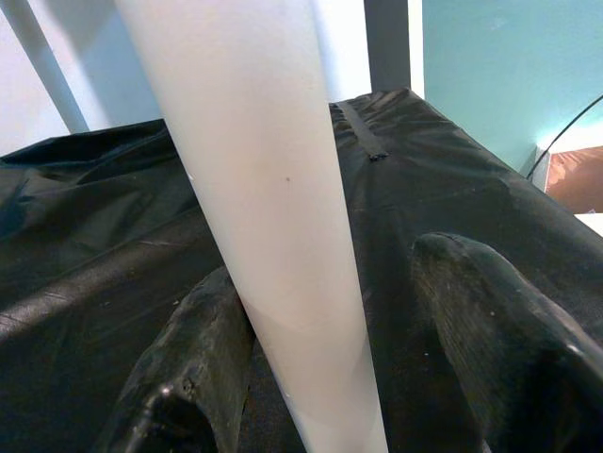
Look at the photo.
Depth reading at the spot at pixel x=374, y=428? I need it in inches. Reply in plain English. The spot at pixel x=374, y=428 sits 4.1 inches from the camera.
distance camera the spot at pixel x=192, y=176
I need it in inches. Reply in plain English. The spot at pixel x=192, y=176 has a depth from the camera of 2.7 inches.
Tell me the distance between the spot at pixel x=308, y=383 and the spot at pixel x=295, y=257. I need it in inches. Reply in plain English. The distance from the spot at pixel x=308, y=383 to the spot at pixel x=295, y=257 is 1.4 inches.
